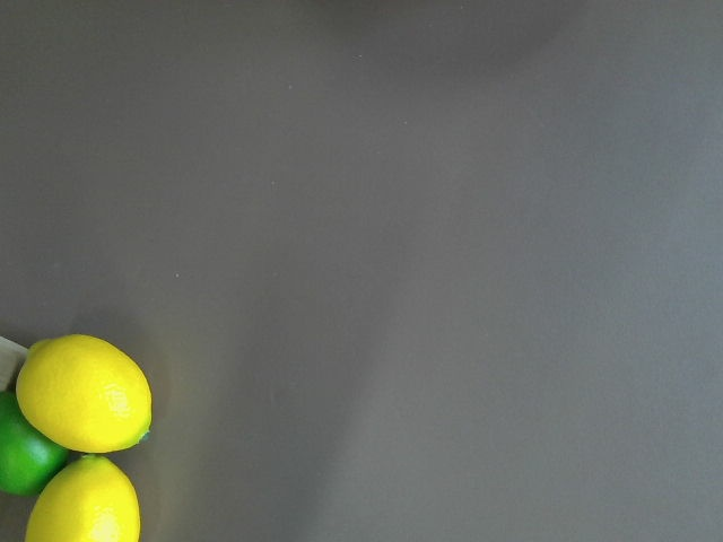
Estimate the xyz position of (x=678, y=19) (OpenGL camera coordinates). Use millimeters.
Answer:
(210, 166, -345)

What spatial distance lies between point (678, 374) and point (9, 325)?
0.464 metres

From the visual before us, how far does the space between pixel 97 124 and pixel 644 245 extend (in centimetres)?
39.1

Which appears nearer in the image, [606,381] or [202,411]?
[606,381]

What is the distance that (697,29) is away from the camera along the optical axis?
1.127ft

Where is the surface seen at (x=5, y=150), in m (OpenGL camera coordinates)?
(-0.267, 0.088, -0.388)

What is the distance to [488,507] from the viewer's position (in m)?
0.344

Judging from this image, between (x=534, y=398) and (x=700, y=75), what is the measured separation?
0.785 ft

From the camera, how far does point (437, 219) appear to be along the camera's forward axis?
13.99 inches

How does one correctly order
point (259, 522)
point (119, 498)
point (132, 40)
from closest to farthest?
point (119, 498), point (259, 522), point (132, 40)

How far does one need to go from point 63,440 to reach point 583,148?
1.240 feet

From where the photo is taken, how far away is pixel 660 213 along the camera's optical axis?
34.1cm

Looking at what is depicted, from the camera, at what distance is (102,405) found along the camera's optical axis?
12.46 inches

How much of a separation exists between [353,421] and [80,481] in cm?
17.2

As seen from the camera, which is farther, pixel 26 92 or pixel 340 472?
pixel 26 92

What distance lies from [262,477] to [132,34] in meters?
0.332

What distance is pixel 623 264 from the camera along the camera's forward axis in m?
0.342

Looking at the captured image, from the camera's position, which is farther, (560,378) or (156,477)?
(156,477)

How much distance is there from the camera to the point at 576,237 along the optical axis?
1.134 feet

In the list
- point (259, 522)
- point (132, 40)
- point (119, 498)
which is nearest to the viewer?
point (119, 498)

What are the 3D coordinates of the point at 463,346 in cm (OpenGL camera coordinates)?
(6.8, -5.2, -35.0)

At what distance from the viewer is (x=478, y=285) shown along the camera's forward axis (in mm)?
351

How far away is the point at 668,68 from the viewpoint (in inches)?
13.56
